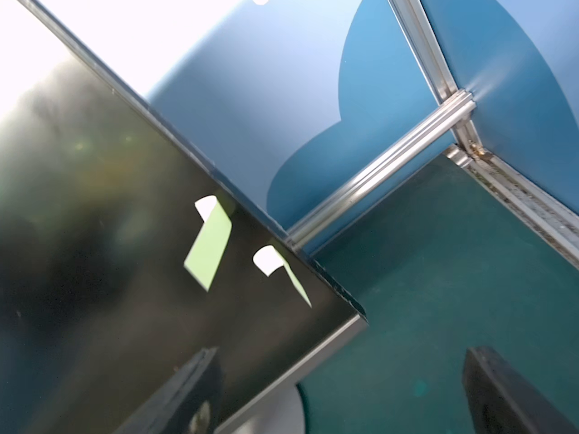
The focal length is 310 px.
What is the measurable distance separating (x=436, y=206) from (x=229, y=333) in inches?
15.67

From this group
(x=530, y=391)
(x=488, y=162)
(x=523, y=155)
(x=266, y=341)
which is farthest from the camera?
(x=488, y=162)

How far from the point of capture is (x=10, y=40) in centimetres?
17.9

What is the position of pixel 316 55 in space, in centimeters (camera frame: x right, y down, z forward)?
(4.5, -24.4, 47.4)

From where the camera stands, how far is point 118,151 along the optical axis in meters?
0.21

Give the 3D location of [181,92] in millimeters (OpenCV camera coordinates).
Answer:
(-162, -181, 489)

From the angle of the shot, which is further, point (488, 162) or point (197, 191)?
point (488, 162)

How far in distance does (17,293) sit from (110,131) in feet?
0.45

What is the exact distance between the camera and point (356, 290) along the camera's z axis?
1.769 ft

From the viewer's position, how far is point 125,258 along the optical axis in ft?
0.80

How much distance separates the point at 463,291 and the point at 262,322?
0.30 meters

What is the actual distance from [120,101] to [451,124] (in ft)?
1.61

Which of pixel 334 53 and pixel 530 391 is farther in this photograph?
pixel 334 53

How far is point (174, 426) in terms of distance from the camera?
0.275 feet

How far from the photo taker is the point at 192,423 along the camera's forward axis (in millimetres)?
93

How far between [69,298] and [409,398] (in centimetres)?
38.1

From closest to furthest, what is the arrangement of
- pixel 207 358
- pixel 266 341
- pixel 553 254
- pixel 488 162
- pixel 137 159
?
1. pixel 207 358
2. pixel 137 159
3. pixel 266 341
4. pixel 553 254
5. pixel 488 162

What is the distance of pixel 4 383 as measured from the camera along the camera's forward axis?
29.5cm

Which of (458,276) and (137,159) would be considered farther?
(458,276)

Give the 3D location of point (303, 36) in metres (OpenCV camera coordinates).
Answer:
(0.024, -0.263, 0.458)

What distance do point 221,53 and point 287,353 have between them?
398 mm

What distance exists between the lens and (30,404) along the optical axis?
309 millimetres

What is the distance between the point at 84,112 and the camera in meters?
0.20
